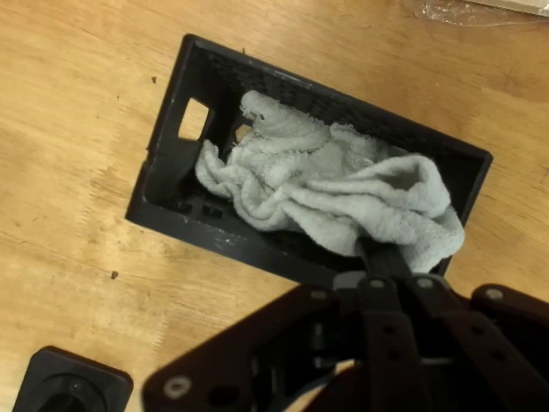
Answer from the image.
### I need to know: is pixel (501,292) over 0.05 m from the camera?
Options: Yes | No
Yes

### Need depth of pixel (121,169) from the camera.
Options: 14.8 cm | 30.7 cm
30.7 cm

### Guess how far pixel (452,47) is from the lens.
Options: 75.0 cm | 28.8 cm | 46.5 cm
28.8 cm

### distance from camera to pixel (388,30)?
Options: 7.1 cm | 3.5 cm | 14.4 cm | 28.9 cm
28.9 cm

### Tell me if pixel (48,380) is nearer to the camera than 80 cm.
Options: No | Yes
Yes

